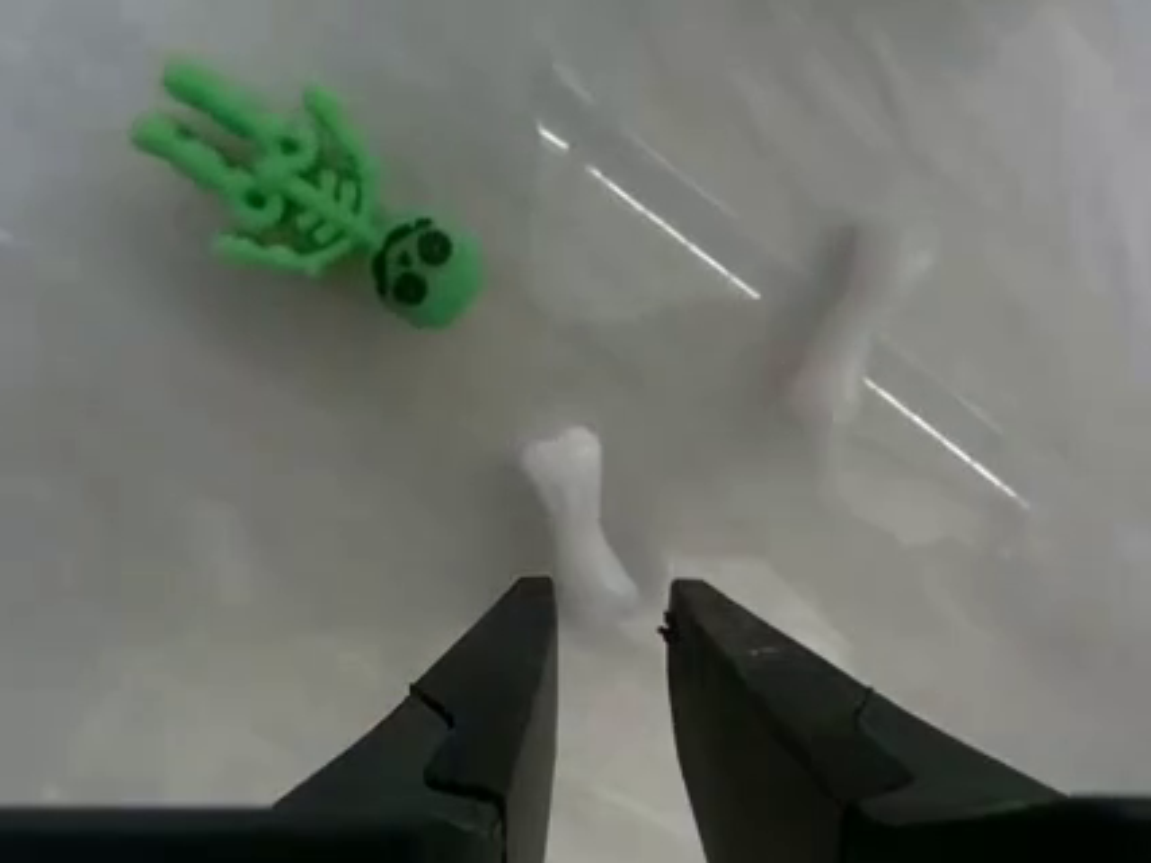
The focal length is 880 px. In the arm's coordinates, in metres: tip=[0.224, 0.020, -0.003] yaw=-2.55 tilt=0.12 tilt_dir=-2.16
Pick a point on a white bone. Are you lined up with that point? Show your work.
White bone: pixel (580, 513)
Spot straight below the gripper: (623, 607)
Error right in the image ≈ -0.006 m
Error up in the image ≈ 0.013 m
Image right, in the arm's axes = (cos(yaw), sin(yaw)) = (cos(-2.55), sin(-2.55)) = (-0.830, -0.558)
Image up, in the arm's axes = (-sin(yaw), cos(yaw)) = (0.558, -0.830)
Move = error right × image right + error up × image up = -0.006 × (-0.830, -0.558) + 0.013 × (0.558, -0.830) = (0.012, -0.007) m
Goal = tip + move = (0.224, 0.020) + (0.012, -0.007) = (0.236, 0.013) m
Distance to move = √(0.012² + (-0.007)²) = 0.014 m
Lined up (within 0.02 m)? 0.014 < 0.02, so yes
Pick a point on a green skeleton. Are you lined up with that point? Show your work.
Green skeleton: pixel (316, 195)
Spot straight below the gripper: (623, 607)
Error right in the image ≈ -0.034 m
Error up in the image ≈ 0.050 m
Image right, in the arm's axes = (cos(yaw), sin(yaw)) = (cos(-2.55), sin(-2.55)) = (-0.830, -0.558)
Image up, in the arm's axes = (-sin(yaw), cos(yaw)) = (0.558, -0.830)
Move = error right × image right + error up × image up = -0.034 × (-0.830, -0.558) + 0.050 × (0.558, -0.830) = (0.056, -0.023) m
Goal = tip + move = (0.224, 0.020) + (0.056, -0.023) = (0.280, -0.003) m
Distance to move = √(0.056² + (-0.023)²) = 0.061 m
Lined up (within 0.02 m)? 0.061 ≥ 0.02, so no
